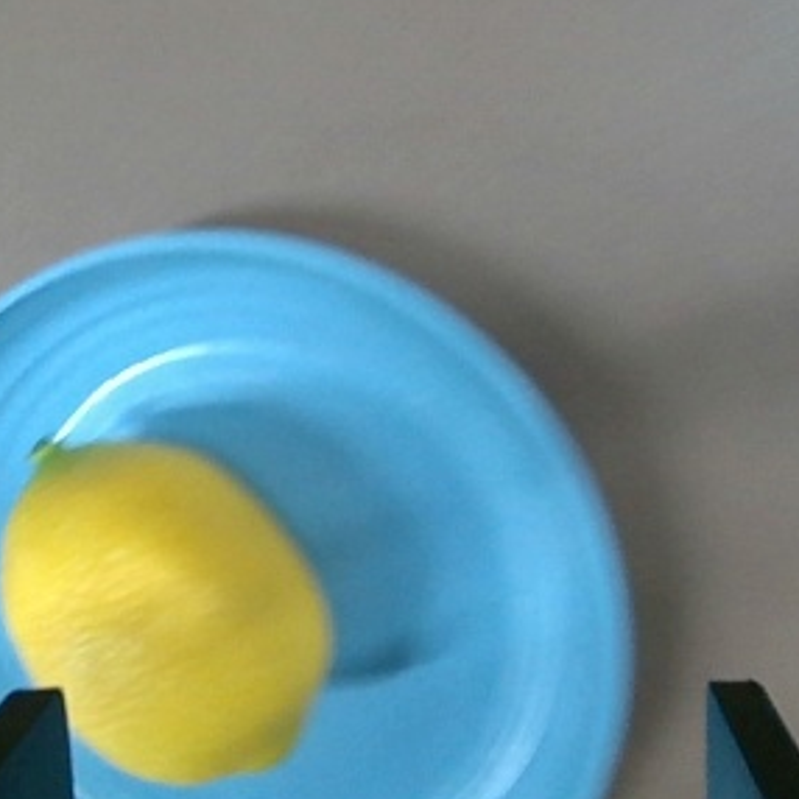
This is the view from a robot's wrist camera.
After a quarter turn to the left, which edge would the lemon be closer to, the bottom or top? bottom
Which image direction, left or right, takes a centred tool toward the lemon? left
